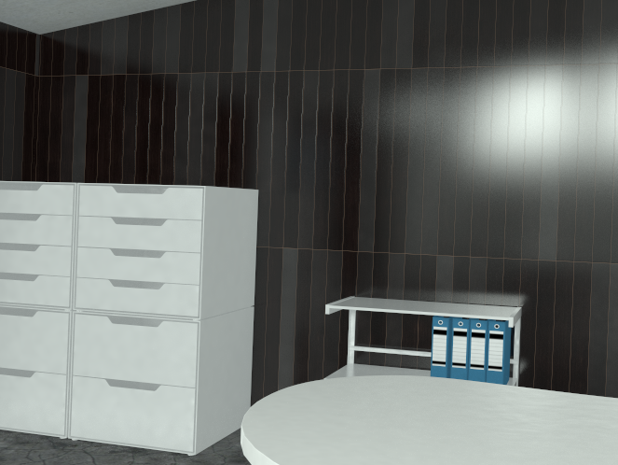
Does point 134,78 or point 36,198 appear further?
point 134,78

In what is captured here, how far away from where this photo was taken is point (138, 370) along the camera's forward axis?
3708 millimetres

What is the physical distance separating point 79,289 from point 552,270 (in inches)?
83.9

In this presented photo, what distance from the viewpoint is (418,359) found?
12.8 feet

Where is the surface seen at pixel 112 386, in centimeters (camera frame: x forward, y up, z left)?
(413, -75, 97)

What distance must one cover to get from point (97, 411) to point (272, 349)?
0.88m

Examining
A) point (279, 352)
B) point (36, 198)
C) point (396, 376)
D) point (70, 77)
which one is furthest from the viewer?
point (70, 77)

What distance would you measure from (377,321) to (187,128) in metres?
1.39

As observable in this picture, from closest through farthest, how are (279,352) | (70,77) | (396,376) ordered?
(396,376) → (279,352) → (70,77)

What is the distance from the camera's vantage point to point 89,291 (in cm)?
377

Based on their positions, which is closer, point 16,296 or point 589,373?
point 589,373

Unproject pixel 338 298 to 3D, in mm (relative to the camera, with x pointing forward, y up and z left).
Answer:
(4008, -317, -145)

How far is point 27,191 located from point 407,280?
1.82m

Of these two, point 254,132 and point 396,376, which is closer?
point 396,376

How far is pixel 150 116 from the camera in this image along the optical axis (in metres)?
4.33

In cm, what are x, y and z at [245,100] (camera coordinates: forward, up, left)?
(415, 66, 32)

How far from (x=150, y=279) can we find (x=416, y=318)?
1.24 metres

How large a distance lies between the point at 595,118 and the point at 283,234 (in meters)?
1.56

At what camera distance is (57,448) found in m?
3.71

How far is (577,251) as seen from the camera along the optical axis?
3633 mm

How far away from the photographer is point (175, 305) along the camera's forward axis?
363cm

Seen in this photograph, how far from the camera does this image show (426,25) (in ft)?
12.7

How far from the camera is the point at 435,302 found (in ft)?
12.6
